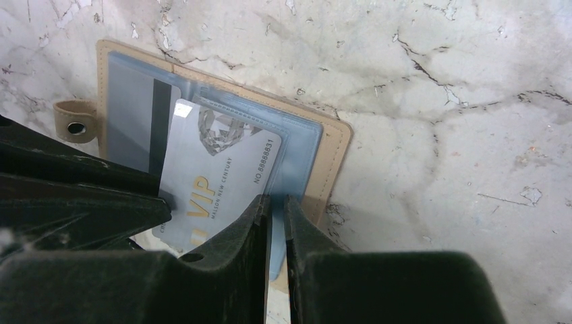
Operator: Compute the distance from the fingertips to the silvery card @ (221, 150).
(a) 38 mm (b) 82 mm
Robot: (a)
